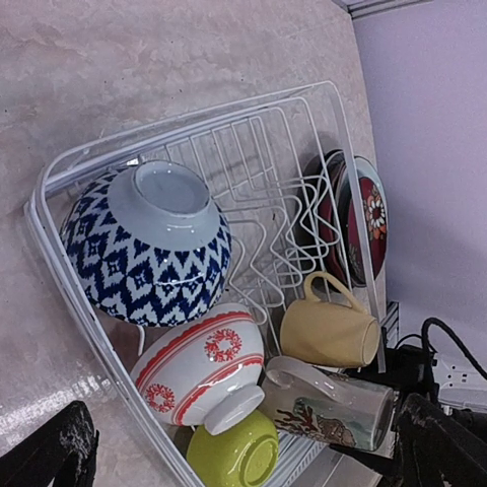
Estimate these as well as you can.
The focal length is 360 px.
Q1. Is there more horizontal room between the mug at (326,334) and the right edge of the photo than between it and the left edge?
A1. no

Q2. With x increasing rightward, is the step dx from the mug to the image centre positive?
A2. no

